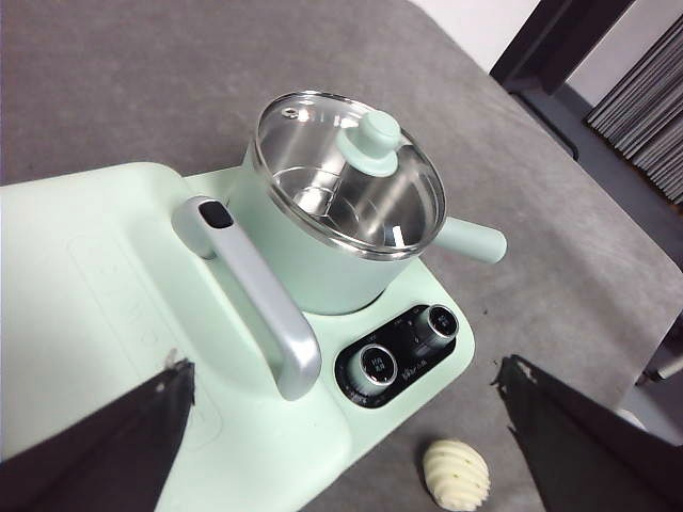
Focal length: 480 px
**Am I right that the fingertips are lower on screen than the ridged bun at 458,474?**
No.

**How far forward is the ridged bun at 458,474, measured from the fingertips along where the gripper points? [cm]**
19.7 centimetres from the fingertips.

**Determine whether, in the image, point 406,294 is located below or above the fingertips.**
Point 406,294 appears above the fingertips in the image.

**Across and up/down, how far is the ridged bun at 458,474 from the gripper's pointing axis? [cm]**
It's 8.5 centimetres to the right and 22.7 centimetres down in the gripper's frame.

